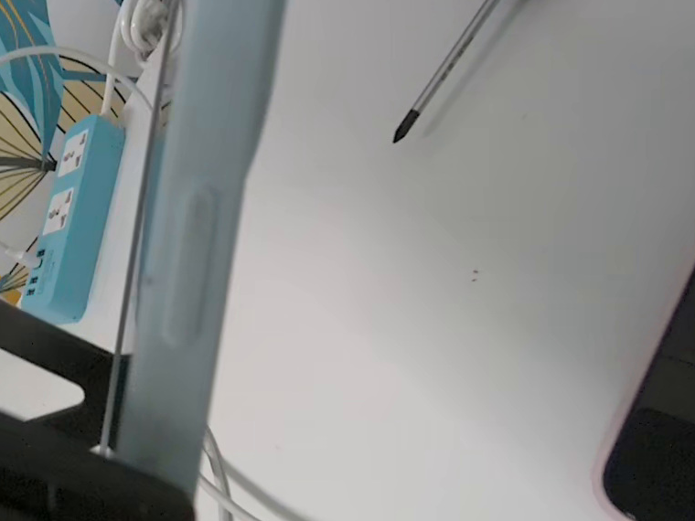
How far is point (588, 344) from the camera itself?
250mm

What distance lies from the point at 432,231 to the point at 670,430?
11.3 cm

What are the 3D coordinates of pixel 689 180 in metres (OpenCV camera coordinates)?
(0.103, -0.023, 0.257)

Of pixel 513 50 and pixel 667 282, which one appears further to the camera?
pixel 513 50

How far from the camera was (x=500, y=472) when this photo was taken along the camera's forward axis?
0.806 feet

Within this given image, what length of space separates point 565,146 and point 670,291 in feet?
0.214

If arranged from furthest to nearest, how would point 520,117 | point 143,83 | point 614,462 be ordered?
point 143,83, point 520,117, point 614,462

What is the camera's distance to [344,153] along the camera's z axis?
0.346 meters

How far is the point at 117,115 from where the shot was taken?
507mm

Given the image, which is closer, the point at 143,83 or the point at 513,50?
the point at 513,50

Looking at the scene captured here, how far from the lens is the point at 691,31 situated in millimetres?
276

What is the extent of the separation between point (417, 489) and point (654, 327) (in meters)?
0.091

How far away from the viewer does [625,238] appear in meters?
0.259

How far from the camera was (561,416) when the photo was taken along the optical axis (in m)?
0.244

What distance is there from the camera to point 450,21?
1.115ft

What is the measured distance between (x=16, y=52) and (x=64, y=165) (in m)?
0.121

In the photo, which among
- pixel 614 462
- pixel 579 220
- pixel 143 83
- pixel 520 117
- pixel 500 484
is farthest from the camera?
pixel 143 83

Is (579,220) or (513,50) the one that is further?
(513,50)

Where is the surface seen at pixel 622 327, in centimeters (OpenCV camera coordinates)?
(8.3, 2.2, 24.8)

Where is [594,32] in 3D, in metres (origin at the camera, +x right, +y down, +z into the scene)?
(0.087, -0.081, 0.297)

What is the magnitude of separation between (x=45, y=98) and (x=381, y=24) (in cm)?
33.5

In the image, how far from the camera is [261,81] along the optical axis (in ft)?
0.274
